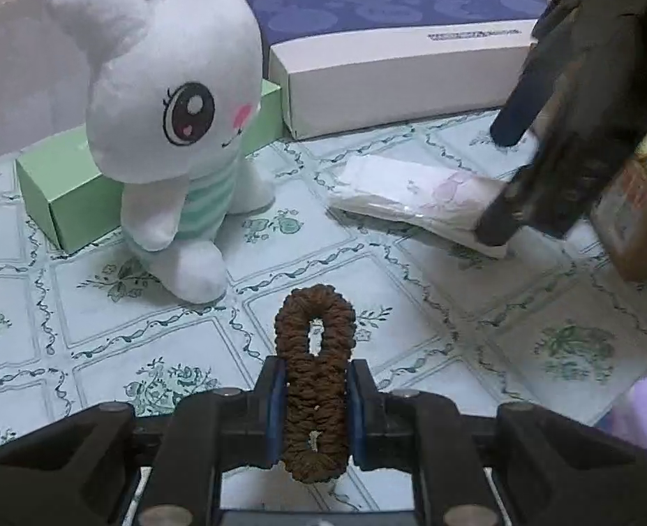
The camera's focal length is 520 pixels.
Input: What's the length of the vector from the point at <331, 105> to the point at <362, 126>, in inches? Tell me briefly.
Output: I get 1.4 inches.
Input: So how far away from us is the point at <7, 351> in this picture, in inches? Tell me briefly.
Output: 9.7 inches, roughly.
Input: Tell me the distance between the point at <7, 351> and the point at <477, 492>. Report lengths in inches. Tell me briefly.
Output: The distance is about 10.5 inches.
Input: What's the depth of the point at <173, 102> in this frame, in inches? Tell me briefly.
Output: Roughly 8.0 inches from the viewpoint.
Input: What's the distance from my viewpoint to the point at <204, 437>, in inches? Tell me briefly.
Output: The point at <204, 437> sits about 3.3 inches away.
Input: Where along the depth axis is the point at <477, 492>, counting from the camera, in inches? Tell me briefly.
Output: Estimated at 2.6 inches.
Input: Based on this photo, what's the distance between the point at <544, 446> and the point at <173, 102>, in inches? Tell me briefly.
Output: Somewhere around 7.4 inches.
